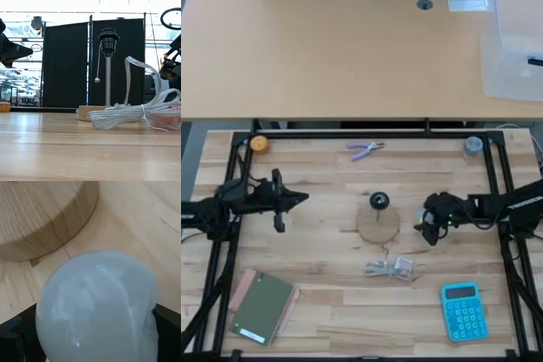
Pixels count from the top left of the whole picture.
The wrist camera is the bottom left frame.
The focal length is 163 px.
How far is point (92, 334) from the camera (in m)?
0.066
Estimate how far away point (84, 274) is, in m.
0.077
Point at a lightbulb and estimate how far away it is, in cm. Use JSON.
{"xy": [95, 306], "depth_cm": 6.9}
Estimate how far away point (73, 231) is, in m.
0.143
